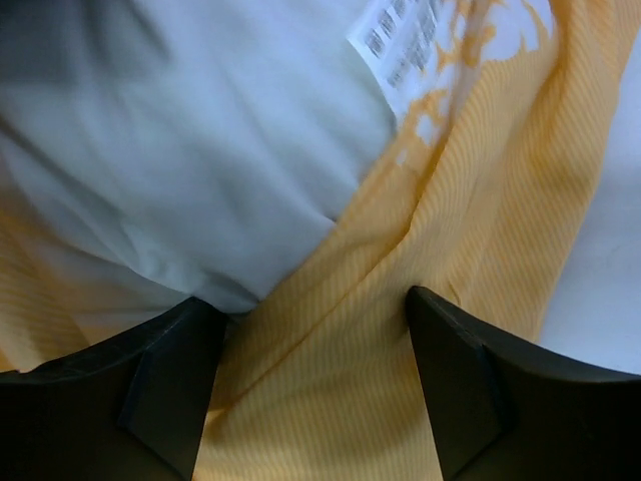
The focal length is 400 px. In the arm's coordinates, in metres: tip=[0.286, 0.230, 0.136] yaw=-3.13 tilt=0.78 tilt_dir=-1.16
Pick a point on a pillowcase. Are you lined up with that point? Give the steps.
Pillowcase: pixel (431, 200)
Where the gripper would land if it went straight down: (310, 288)
Gap right in the picture ≈ 0.041 m
Gap up in the picture ≈ 0.035 m
Picture right, in the arm's axes = (cos(yaw), sin(yaw)) = (cos(-3.13), sin(-3.13)) = (-1.000, -0.012)
Picture up, in the arm's axes = (-sin(yaw), cos(yaw)) = (0.012, -1.000)
Move = gap right × picture right + gap up × picture up = 0.041 × (-1.000, -0.012) + 0.035 × (0.012, -1.000) = (-0.041, -0.035) m
Target = tip + move = (0.286, 0.230) + (-0.041, -0.035) = (0.245, 0.195) m
Distance to move = √((-0.041)² + (-0.035)²) = 0.054 m
Lined up (within 0.02 m)? 0.054 ≥ 0.02, so no
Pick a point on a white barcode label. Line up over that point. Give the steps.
White barcode label: pixel (401, 41)
Where the gripper would land if it went straight down: (310, 288)
Gap right in the picture ≈ 0.031 m
Gap up in the picture ≈ 0.086 m
Picture right, in the arm's axes = (cos(yaw), sin(yaw)) = (cos(-3.13), sin(-3.13)) = (-1.000, -0.012)
Picture up, in the arm's axes = (-sin(yaw), cos(yaw)) = (0.012, -1.000)
Move = gap right × picture right + gap up × picture up = 0.031 × (-1.000, -0.012) + 0.086 × (0.012, -1.000) = (-0.030, -0.086) m
Target = tip + move = (0.286, 0.230) + (-0.030, -0.086) = (0.256, 0.144) m
Distance to move = √((-0.030)² + (-0.086)²) = 0.091 m
Already lined up (within 0.02 m)? 0.091 ≥ 0.02, so no
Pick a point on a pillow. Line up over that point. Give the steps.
Pillow: pixel (201, 131)
Where the gripper would land if it went straight down: (310, 288)
Gap right in the picture ≈ -0.017 m
Gap up in the picture ≈ 0.055 m
Picture right, in the arm's axes = (cos(yaw), sin(yaw)) = (cos(-3.13), sin(-3.13)) = (-1.000, -0.012)
Picture up, in the arm's axes = (-sin(yaw), cos(yaw)) = (0.012, -1.000)
Move = gap right × picture right + gap up × picture up = -0.017 × (-1.000, -0.012) + 0.055 × (0.012, -1.000) = (0.018, -0.055) m
Target = tip + move = (0.286, 0.230) + (0.018, -0.055) = (0.304, 0.175) m
Distance to move = √(0.018² + (-0.055)²) = 0.058 m
Already lined up (within 0.02 m)? 0.058 ≥ 0.02, so no
